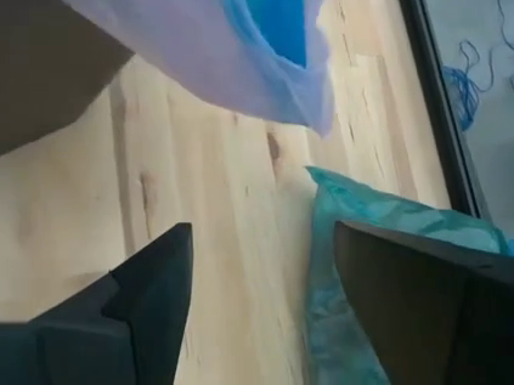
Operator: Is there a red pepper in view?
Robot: no
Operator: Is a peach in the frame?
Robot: no
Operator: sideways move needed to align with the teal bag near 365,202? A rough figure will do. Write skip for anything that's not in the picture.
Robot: 10 centimeters right or so.
